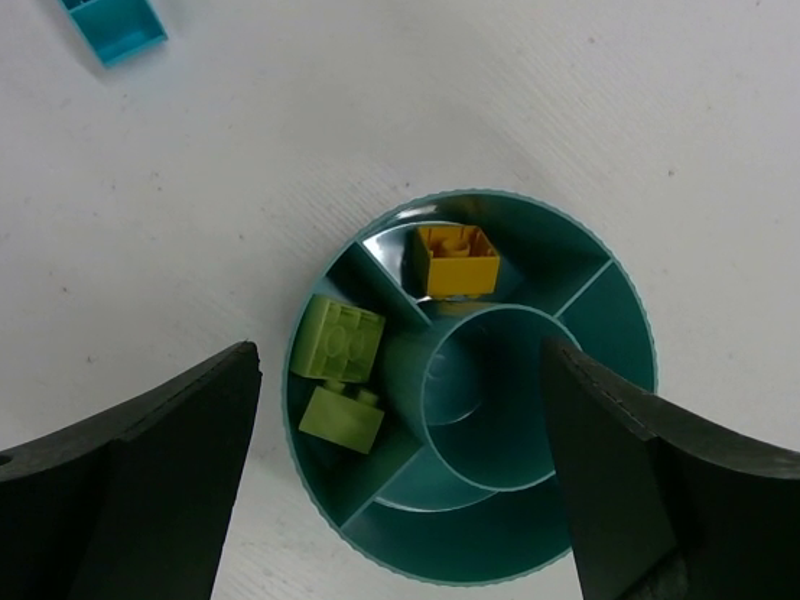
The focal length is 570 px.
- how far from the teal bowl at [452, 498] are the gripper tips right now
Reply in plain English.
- 15.6 cm.
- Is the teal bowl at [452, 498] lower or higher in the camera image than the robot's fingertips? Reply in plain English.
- The teal bowl at [452, 498] is lower in the camera image.
